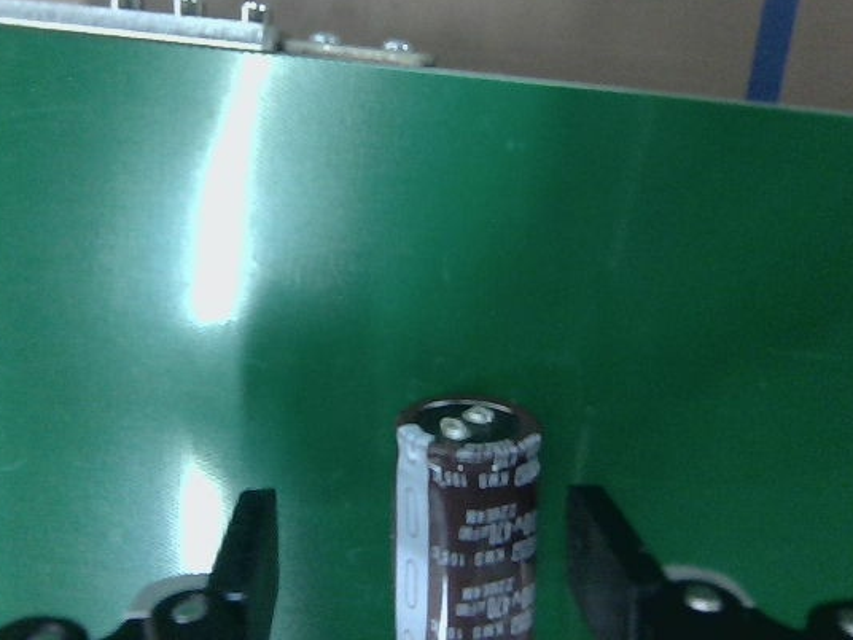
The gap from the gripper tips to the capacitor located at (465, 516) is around 1.3 cm.
